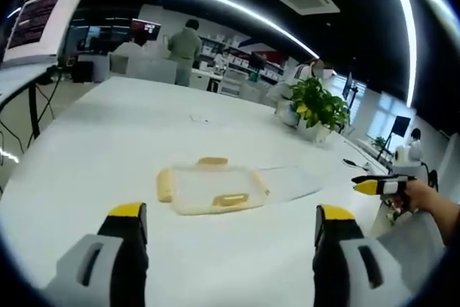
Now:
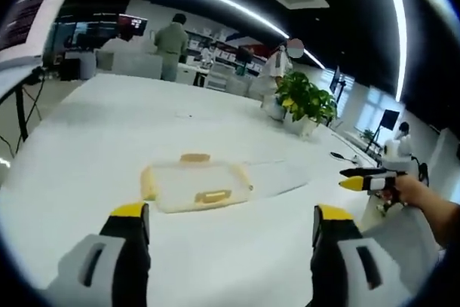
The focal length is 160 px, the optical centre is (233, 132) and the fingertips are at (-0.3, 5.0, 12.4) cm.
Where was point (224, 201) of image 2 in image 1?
[241, 205]
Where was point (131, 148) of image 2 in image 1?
[147, 150]
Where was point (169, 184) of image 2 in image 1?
[187, 187]
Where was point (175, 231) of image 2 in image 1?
[190, 233]
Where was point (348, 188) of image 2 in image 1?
[362, 192]
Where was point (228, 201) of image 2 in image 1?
[245, 204]
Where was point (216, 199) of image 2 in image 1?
[233, 202]
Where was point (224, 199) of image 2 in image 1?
[241, 203]
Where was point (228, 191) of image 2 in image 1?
[246, 195]
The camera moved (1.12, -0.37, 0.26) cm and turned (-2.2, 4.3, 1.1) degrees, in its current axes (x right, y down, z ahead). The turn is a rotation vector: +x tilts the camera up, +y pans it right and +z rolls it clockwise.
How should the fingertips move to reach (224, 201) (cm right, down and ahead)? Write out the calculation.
Same point in image 1: (241, 205)
Lens distortion: small
Without the rotation = (241, 205) rotated by (2.2, -4.3, -1.1) degrees = (230, 198)
Shift in x = 230 - 224 = 6 px, too small to triangulate
Depth by eye ~ 24.5 cm
Right of the camera ~ -1.5 cm
Down from the camera ~ 11.3 cm
Offset = (right, down, depth) - fingertips = (-1.5, 11.3, 24.5) - (-0.3, 5.0, 12.4) = (-1.2, 6.3, 12.1) cm
If I closed now, would that point be between the fingertips? no
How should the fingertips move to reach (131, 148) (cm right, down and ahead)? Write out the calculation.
Same point in image 1: (147, 150)
Lens distortion: too large to triangulate
Depth by eye ~ 28.6 cm
Right of the camera ~ -21.5 cm
Down from the camera ~ 3.3 cm
Offset = (right, down, depth) - fingertips = (-21.5, 3.3, 28.6) - (-0.3, 5.0, 12.4) = (-21.2, -1.7, 16.2) cm
If I closed now, would that point be between the fingertips? no
